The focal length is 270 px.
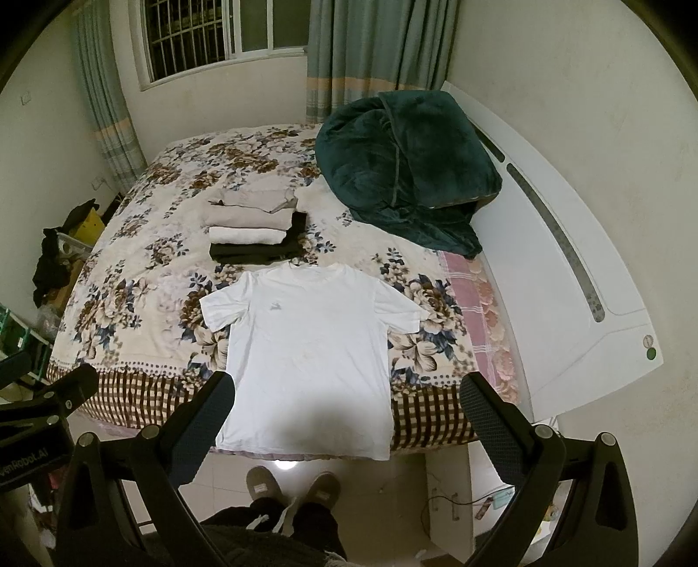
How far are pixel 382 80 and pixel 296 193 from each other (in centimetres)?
110.9

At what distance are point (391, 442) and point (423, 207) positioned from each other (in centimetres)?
87.5

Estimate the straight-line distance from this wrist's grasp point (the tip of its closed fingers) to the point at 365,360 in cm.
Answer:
63.1

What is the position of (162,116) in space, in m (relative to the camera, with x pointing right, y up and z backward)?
(-1.470, 1.414, -1.376)

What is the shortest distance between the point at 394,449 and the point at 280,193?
874 millimetres

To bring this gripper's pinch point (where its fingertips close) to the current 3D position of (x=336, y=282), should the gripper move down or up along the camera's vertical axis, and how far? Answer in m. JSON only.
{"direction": "up", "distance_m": 0.079}

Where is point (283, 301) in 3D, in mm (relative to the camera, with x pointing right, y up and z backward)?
(-204, -19, -822)

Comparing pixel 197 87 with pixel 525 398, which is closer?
pixel 525 398

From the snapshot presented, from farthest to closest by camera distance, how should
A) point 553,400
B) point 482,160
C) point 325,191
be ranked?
point 325,191 > point 482,160 > point 553,400

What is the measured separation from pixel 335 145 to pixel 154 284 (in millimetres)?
958

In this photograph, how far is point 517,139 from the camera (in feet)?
2.625

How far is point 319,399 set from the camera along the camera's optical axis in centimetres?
67.1

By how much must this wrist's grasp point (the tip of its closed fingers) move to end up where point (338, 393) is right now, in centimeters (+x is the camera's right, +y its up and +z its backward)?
(-2.8, -22.4, -55.5)

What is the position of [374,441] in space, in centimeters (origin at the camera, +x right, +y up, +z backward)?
(6.7, -38.6, -63.8)

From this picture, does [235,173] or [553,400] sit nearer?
[553,400]

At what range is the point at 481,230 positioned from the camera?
41.30 inches

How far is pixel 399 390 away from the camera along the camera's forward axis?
2.323 ft

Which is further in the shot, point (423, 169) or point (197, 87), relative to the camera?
point (197, 87)

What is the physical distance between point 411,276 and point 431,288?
83 mm

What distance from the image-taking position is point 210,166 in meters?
1.228

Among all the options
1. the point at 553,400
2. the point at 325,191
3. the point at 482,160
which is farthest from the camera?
the point at 325,191

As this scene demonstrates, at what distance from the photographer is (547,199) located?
2.291ft

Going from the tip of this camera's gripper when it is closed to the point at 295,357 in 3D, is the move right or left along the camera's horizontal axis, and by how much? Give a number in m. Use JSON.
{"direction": "left", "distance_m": 0.149}

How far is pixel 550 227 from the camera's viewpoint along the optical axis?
0.696 metres

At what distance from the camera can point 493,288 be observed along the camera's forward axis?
96.0 centimetres

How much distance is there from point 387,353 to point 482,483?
0.529 metres

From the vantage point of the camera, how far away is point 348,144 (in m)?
1.062
